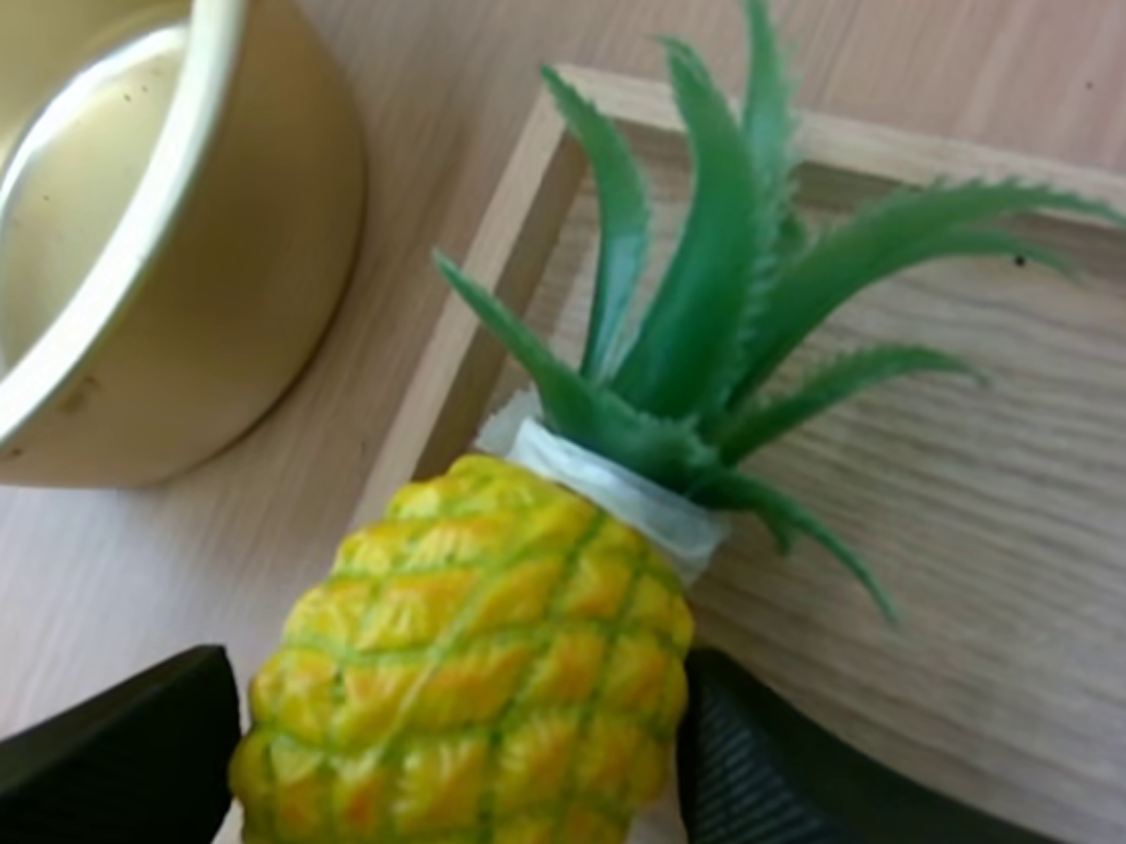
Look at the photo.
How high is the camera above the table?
148 mm

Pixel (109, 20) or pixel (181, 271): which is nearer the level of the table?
pixel (109, 20)

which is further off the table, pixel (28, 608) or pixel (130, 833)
pixel (130, 833)

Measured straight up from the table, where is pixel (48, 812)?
92 mm

